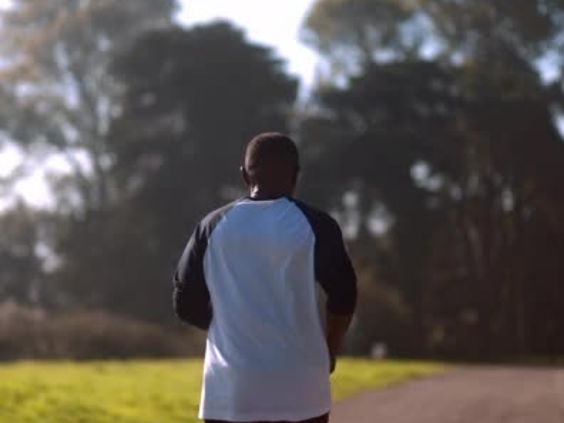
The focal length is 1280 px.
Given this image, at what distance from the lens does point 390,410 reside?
1503 cm

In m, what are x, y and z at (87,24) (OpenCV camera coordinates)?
(-8.70, -8.35, 57.09)

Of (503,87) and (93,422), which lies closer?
(93,422)

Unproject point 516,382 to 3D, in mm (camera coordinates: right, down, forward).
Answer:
(3944, 2877, 21528)

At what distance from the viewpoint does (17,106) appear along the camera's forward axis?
187 feet

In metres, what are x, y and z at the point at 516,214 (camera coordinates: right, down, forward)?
(9.15, 0.11, 49.94)

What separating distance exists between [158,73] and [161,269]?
7955 millimetres

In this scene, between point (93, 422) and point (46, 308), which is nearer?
point (93, 422)

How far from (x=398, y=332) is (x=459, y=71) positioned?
479 inches

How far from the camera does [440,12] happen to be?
5157 cm

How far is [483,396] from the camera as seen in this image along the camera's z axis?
17239 millimetres

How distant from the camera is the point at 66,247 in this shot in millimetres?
52599

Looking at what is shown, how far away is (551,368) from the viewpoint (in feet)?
100

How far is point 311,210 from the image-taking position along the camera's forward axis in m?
4.62

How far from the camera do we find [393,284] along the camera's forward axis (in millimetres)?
49282

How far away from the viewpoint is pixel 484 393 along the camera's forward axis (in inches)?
706

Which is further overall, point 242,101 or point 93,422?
point 242,101

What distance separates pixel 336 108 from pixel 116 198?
10982 mm

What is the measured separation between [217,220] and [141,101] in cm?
4735

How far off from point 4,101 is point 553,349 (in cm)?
2639

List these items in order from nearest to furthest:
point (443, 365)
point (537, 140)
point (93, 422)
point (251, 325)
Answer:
point (251, 325) → point (93, 422) → point (443, 365) → point (537, 140)

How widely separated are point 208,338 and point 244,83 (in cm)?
4607

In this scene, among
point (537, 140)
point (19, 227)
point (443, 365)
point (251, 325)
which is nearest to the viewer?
point (251, 325)
